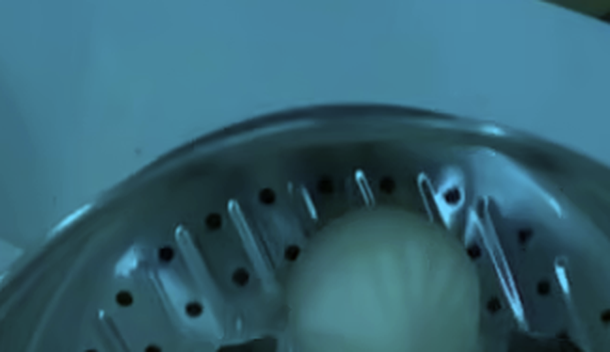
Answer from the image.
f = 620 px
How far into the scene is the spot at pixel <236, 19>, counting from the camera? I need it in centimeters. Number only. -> 38.5
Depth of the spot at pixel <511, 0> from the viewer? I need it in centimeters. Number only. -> 38.4
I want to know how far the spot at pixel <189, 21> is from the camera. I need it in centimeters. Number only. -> 38.5
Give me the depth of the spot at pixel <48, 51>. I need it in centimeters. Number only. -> 38.6
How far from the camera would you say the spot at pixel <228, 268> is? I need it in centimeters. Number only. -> 27.2
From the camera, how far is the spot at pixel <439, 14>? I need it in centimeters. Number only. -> 38.5
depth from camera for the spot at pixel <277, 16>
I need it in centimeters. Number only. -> 38.4
